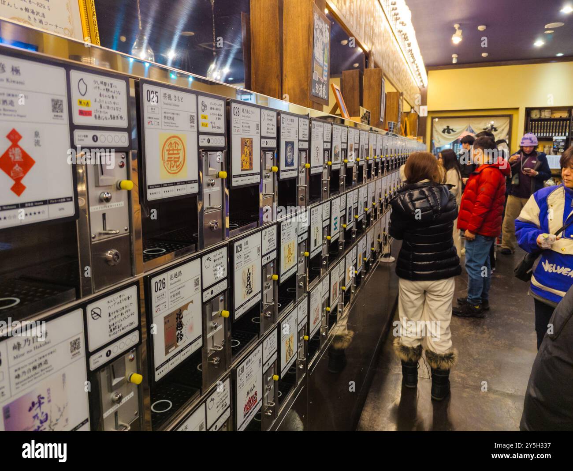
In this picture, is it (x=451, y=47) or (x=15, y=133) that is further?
(x=451, y=47)

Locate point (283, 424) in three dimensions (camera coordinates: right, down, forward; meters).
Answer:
(-0.01, 0.72, 1.63)

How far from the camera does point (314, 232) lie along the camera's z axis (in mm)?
1950

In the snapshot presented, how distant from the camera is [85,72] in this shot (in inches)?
26.4

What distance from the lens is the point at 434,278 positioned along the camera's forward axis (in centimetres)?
283

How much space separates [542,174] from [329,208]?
545 centimetres

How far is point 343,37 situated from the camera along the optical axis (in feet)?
14.2

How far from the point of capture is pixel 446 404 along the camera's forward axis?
120 inches

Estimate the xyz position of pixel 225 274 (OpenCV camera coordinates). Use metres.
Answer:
(-0.17, 0.10, 1.15)

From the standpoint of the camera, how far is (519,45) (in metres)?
9.16

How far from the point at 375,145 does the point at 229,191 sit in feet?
7.59

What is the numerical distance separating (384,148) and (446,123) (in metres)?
8.92

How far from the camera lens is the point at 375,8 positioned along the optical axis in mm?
4184

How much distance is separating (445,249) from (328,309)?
1.09 metres

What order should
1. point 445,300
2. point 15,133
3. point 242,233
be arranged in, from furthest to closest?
1. point 445,300
2. point 242,233
3. point 15,133

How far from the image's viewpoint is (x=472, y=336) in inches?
161

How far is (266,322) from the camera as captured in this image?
57.5 inches

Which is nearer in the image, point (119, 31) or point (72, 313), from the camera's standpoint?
point (72, 313)

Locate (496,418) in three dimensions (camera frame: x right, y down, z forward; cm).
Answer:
(142, 124, 289)

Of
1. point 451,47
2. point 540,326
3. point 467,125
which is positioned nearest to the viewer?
point 540,326

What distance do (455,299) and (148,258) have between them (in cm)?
480

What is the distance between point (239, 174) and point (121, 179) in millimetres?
458
